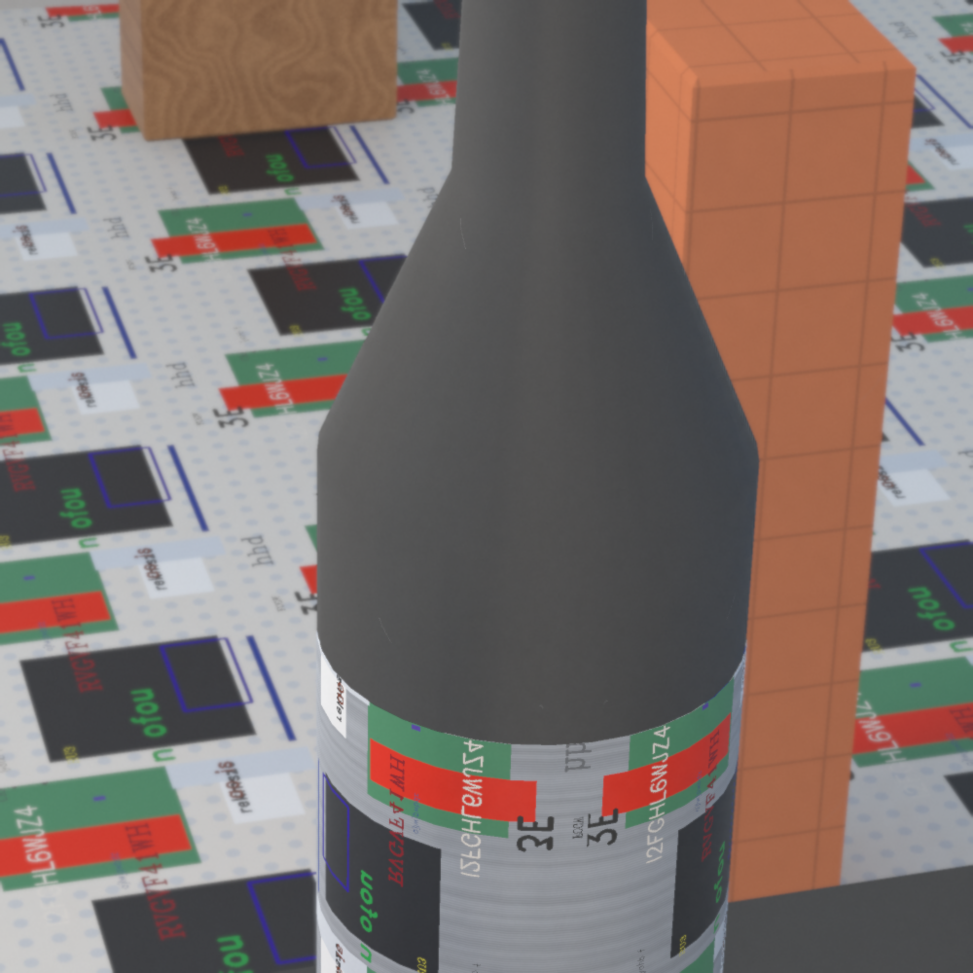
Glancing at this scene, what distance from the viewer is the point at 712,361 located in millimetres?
560

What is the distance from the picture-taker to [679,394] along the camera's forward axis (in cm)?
54.9

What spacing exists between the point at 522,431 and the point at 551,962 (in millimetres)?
101

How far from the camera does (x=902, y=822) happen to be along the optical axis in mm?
2215

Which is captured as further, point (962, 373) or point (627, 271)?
point (962, 373)

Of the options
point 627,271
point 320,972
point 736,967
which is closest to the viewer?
point 627,271

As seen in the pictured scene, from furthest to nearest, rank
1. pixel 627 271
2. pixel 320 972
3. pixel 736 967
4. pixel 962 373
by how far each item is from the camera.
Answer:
pixel 962 373 > pixel 736 967 > pixel 320 972 > pixel 627 271

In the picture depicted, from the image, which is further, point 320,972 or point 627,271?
point 320,972

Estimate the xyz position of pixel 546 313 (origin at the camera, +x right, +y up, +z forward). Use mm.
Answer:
(10, 28, 538)

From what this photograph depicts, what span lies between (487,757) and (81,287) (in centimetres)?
235.3

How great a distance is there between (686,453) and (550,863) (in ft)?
0.250

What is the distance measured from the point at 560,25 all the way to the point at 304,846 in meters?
1.687

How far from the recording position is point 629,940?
586mm

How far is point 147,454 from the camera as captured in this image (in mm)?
2624

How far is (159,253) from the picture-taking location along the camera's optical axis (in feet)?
9.649

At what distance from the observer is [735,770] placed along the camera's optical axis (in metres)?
0.597

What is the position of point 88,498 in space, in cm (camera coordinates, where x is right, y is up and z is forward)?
(-30.5, -0.9, 256.2)

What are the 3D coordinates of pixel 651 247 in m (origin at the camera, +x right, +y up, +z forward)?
(0.027, 0.039, 0.546)

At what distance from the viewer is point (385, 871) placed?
0.584 metres

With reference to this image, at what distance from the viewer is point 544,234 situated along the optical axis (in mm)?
537

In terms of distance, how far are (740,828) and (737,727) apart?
1.459 metres

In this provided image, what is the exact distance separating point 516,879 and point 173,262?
7.821 ft
